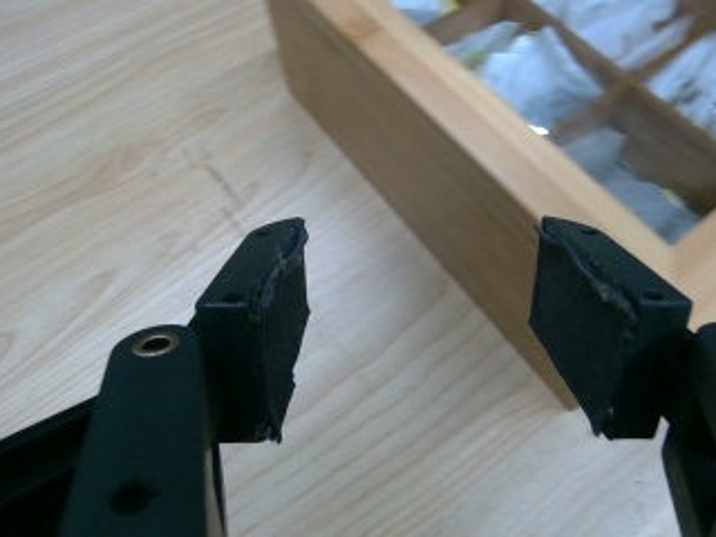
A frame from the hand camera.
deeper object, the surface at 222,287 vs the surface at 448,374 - the surface at 448,374
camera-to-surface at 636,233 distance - 13.6 cm
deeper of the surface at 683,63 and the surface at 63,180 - the surface at 63,180
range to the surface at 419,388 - 20.7 cm
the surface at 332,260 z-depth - 23.6 cm
